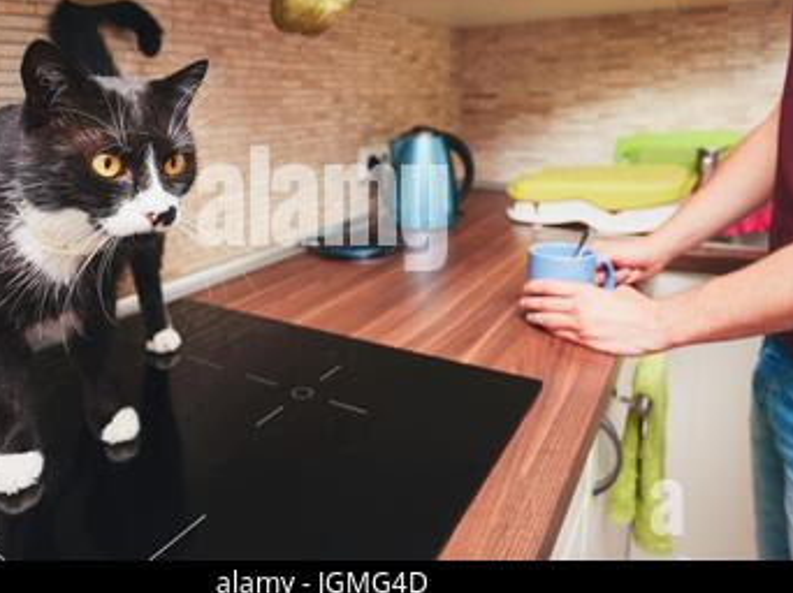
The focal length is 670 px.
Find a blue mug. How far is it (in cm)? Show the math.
Pixel: (566, 265)
Opposite edges: (529, 258), (615, 274)
Span in pixels = sqrt((615 - 529)^2 + (274 - 258)^2) = 87 px
True span: about 10.5 cm
Distance = focal length * true span / span in pixels = 670 * 10.5 / 87 = 80.9 cm
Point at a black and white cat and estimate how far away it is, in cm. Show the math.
Pixel: (68, 221)
Opposite edges: (17, 489), (110, 8)
Span in pixels = sqrt((110 - 17)^2 + (489 - 8)^2) = 490 px
True span: about 41.5 cm
Distance = focal length * true span / span in pixels = 670 * 41.5 / 490 = 56.7 cm
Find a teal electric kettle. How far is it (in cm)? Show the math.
Pixel: (409, 193)
Opposite edges: (330, 258), (462, 142)
Span in pixels = sqrt((462 - 330)^2 + (258 - 142)^2) = 176 px
True span: about 30.0 cm
Distance = focal length * true span / span in pixels = 670 * 30.0 / 176 = 114.2 cm
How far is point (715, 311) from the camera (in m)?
0.665
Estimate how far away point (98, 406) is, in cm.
62.1
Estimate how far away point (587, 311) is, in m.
0.754
